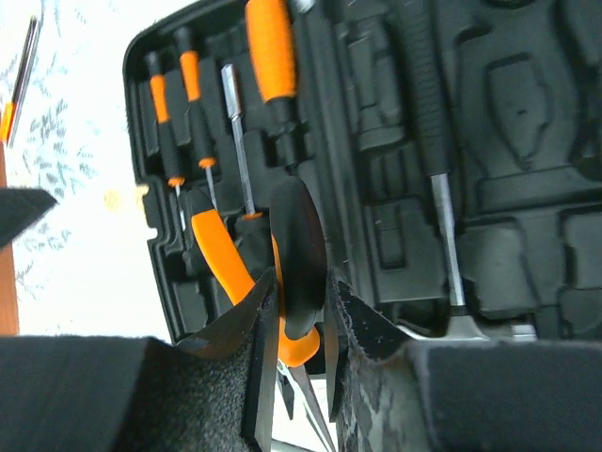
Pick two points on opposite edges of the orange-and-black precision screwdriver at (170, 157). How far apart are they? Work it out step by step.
Real size ≈ 12.9 cm
Edge pixels: (149, 53), (185, 228)
Size in the image = √((185 - 149)² + (228 - 53)²) = 179 px
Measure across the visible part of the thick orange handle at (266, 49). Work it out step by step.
Real size ≈ 2.7 cm
Edge pixels: (250, 52), (293, 46)
Size in the image = √((293 - 250)² + (52 - 46)²) = 43 px
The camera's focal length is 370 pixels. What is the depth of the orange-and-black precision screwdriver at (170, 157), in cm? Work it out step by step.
Distance from the camera = focal length · real size / size in the image = 370 · 12.9 / 179 = 26.7 cm
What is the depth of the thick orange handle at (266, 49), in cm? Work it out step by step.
Distance from the camera = focal length · real size / size in the image = 370 · 2.7 / 43 = 23.2 cm
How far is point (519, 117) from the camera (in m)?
0.192
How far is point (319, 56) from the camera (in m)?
0.220
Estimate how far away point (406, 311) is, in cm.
22.1
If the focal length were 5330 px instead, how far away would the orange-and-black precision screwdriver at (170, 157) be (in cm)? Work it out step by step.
Distance from the camera = focal length · real size / size in the image = 5330 · 12.9 / 179 = 384.1 cm
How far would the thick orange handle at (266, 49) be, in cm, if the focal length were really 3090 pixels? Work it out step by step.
Distance from the camera = focal length · real size / size in the image = 3090 · 2.7 / 43 = 194.0 cm
